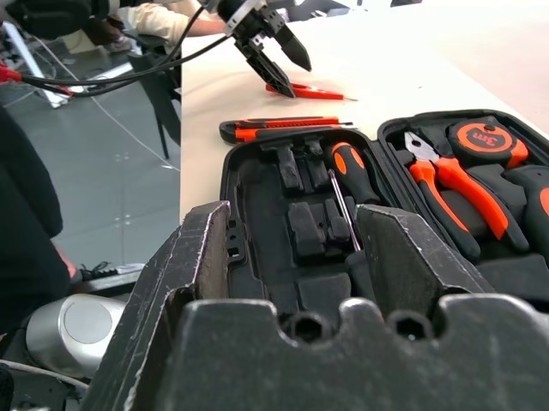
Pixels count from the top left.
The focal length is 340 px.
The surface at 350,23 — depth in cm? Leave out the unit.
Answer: 65.2
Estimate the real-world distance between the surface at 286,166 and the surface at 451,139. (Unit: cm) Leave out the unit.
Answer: 15.7
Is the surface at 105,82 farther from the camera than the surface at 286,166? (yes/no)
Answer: yes
